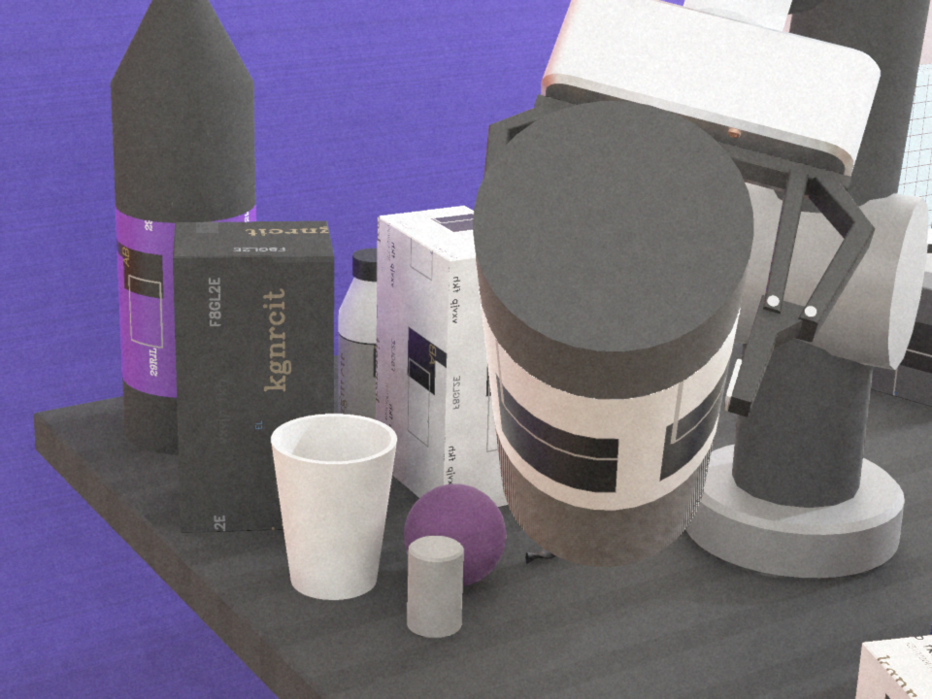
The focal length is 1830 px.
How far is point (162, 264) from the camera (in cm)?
112.8
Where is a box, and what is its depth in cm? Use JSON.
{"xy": [434, 353], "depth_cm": 107.2}
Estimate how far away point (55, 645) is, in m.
1.441
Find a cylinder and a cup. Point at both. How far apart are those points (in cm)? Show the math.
Cylinder: at (435, 586), depth ≈ 95.0 cm
Cup: at (334, 500), depth ≈ 96.9 cm
Gap in the image plane ≈ 6.9 cm
Depth gap = 96.9 − 95.0 = 1.9 cm
Straight-line distance = √(gap in the image plane² + depth gap²) = √(6.9² + 1.9²) = 7.2 cm
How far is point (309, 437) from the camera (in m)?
1.017
